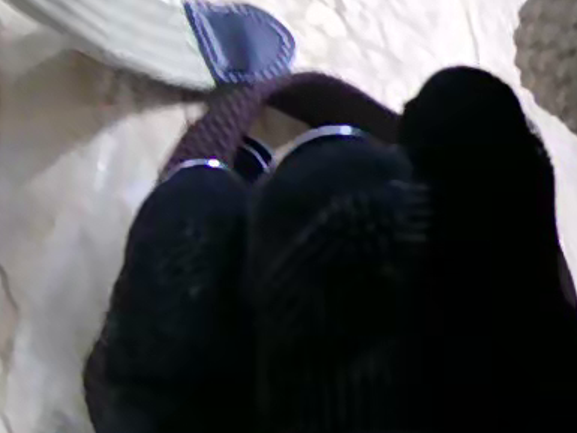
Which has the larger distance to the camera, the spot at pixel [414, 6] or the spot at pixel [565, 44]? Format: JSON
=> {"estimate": "spot at pixel [414, 6]"}
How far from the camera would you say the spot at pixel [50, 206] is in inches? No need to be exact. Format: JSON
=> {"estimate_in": 10}
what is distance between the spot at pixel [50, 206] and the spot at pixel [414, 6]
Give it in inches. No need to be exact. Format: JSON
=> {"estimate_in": 10}
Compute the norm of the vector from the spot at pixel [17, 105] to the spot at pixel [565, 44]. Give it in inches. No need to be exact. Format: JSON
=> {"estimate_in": 7}
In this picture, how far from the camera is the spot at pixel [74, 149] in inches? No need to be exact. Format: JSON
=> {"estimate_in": 10}
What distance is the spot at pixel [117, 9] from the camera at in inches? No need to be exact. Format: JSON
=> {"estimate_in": 10}
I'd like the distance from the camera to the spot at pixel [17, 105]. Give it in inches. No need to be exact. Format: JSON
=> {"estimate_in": 10}
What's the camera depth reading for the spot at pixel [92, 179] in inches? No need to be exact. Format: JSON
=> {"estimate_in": 10}
